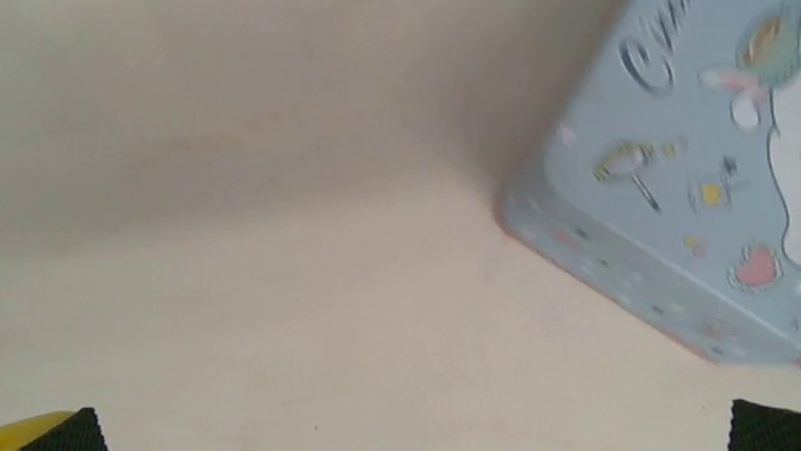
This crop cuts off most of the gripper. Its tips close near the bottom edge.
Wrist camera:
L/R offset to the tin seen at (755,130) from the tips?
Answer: right by 0.118 m
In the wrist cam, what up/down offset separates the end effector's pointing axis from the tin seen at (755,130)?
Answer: up by 0.003 m
